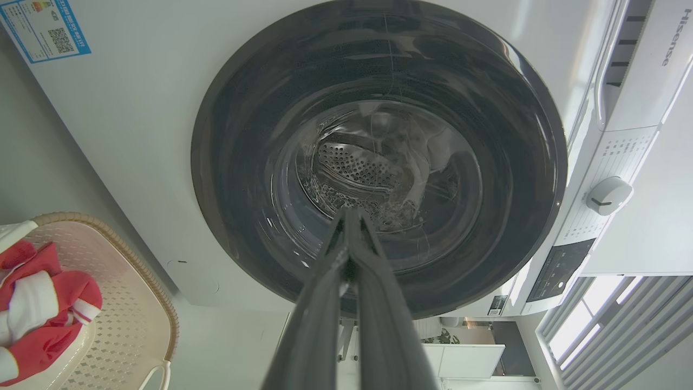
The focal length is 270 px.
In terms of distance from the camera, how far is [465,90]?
283 mm

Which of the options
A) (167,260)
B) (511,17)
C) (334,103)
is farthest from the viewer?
(167,260)

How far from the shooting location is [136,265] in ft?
1.254

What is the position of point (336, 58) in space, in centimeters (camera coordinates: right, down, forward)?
(-1.1, -16.0, 28.1)

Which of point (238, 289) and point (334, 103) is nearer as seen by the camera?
point (334, 103)

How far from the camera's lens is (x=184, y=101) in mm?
345

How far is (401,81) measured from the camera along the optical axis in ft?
0.961

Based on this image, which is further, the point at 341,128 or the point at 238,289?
the point at 238,289

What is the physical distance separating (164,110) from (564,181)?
521 millimetres

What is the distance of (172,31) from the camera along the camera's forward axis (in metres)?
0.296

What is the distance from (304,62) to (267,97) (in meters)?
0.062

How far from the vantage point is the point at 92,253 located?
355mm

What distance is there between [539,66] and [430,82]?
0.351ft

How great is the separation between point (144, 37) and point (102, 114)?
144 mm

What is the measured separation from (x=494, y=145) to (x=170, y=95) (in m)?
0.422

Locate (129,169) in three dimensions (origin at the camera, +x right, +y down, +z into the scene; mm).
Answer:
(-354, -63, 420)

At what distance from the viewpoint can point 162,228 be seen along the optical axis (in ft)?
1.624

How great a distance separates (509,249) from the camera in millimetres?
377

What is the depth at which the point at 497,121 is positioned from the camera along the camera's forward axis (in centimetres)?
29.7

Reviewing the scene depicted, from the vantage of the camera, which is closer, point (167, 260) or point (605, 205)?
point (605, 205)

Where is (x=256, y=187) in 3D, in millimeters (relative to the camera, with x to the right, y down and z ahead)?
(-134, -29, 391)

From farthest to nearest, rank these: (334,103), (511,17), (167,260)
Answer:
(167,260), (334,103), (511,17)

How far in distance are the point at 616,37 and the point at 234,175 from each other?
0.458m
